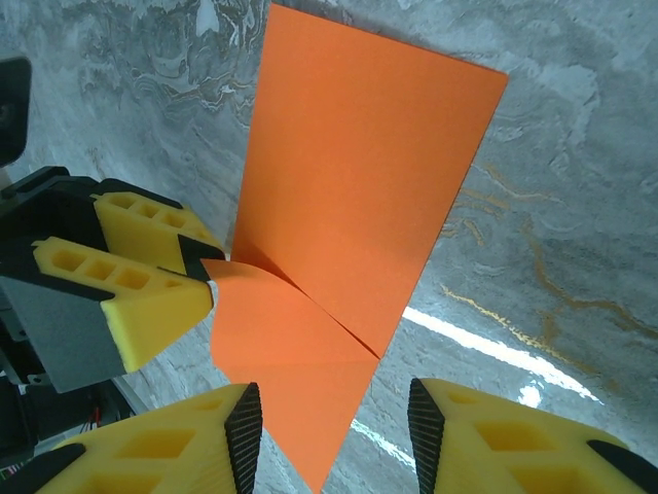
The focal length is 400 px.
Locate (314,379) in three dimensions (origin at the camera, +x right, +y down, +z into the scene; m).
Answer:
(-0.007, 0.057, 0.173)

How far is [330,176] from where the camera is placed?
147 mm

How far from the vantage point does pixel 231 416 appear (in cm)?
7.3

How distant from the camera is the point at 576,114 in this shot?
0.09 meters

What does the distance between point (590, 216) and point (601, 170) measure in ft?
0.03

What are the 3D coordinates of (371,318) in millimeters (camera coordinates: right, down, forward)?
(15, 25, 144)

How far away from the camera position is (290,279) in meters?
0.17

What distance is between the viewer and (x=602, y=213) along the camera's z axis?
8.8 centimetres

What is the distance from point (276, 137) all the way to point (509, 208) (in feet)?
0.32

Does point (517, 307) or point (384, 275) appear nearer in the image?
point (517, 307)

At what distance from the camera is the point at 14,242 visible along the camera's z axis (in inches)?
5.74

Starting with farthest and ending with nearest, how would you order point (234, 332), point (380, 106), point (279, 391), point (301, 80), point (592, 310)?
1. point (234, 332)
2. point (279, 391)
3. point (301, 80)
4. point (380, 106)
5. point (592, 310)

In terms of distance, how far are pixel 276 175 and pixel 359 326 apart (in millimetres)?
71

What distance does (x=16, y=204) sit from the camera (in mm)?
162

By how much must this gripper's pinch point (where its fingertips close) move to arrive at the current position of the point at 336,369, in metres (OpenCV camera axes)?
(0.001, 0.014, 0.068)

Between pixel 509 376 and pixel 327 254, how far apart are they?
0.07 m

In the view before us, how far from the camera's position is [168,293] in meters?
0.15

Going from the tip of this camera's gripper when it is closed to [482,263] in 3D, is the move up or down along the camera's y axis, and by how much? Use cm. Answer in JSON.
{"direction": "up", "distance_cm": 3.1}

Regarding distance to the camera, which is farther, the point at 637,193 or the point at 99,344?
the point at 99,344

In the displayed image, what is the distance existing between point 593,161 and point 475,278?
4.1cm

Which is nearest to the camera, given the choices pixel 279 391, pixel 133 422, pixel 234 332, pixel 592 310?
pixel 133 422

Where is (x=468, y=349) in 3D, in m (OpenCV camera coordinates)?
(0.041, 0.030, 0.118)

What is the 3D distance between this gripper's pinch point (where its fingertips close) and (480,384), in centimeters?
4.9

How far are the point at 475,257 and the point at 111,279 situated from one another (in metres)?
0.12

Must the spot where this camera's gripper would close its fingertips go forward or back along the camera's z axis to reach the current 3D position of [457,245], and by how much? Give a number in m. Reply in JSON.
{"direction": "forward", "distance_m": 0.022}

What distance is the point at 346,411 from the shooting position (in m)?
0.16

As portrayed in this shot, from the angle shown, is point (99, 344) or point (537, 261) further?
point (99, 344)
